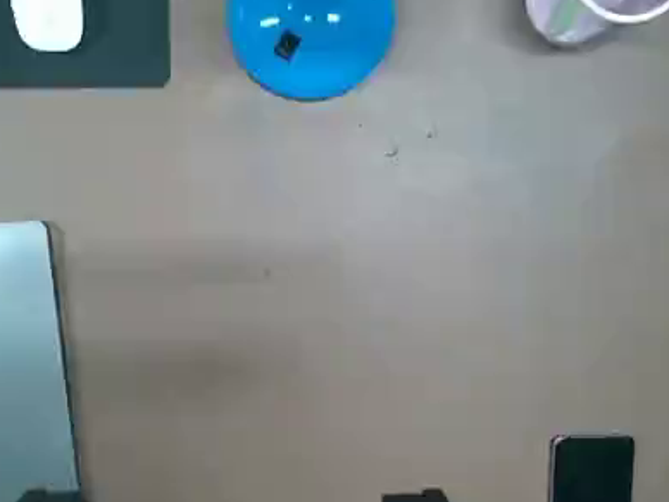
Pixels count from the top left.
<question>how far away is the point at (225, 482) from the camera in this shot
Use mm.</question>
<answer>Somewhere near 593mm.</answer>
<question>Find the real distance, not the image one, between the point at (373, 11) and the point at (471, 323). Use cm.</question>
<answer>The distance is about 27.6cm.</answer>
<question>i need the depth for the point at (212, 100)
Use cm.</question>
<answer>I'd say 56.9cm.</answer>
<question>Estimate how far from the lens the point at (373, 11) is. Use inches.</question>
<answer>The camera is 22.1in from the point at (373, 11).</answer>
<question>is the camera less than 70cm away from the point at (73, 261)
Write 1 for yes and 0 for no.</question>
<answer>1</answer>
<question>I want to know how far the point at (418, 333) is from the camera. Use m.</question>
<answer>Around 0.594m.</answer>
